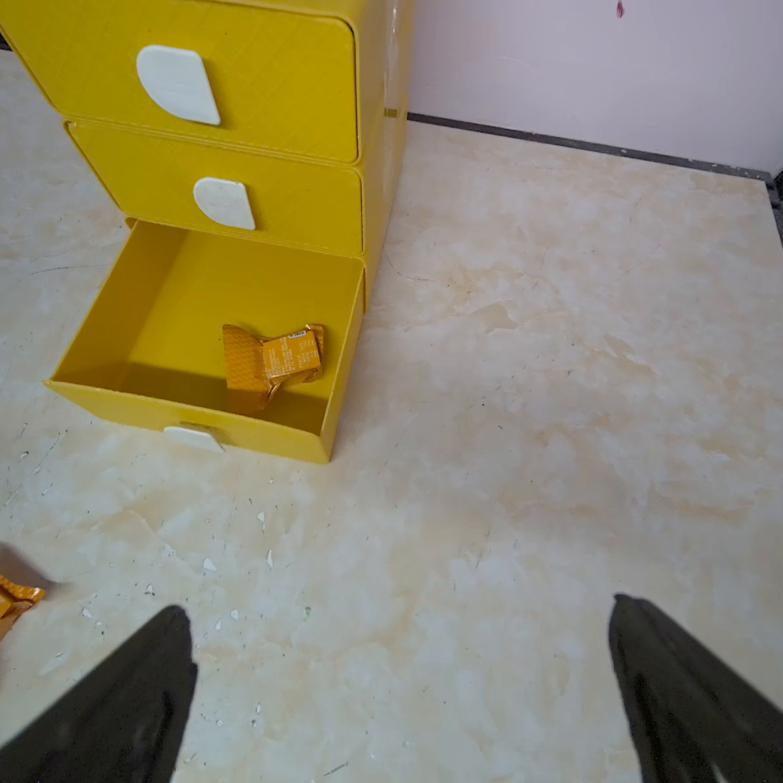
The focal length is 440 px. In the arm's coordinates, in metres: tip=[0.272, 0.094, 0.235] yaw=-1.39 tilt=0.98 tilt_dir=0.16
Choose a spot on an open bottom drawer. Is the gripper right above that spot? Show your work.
Open bottom drawer: at (199, 297)
Spot straight below the gripper: (394, 637)
Gap right in the picture ≈ -0.178 m
Gap up in the picture ≈ 0.245 m
Picture right, in the arm's axes = (cos(yaw), sin(yaw)) = (cos(-1.39), sin(-1.39)) = (0.180, -0.984)
Picture up, in the arm's axes = (-sin(yaw), cos(yaw)) = (0.984, 0.180)
Move = gap right × picture right + gap up × picture up = -0.178 × (0.180, -0.984) + 0.245 × (0.984, 0.180) = (0.209, 0.219) m
Goal = tip + move = (0.272, 0.094) + (0.209, 0.219) = (0.481, 0.313) m
Length of the move = √(0.209² + 0.219²) = 0.303 m
Lined up (within 0.02 m)? 0.303 ≥ 0.02, so no
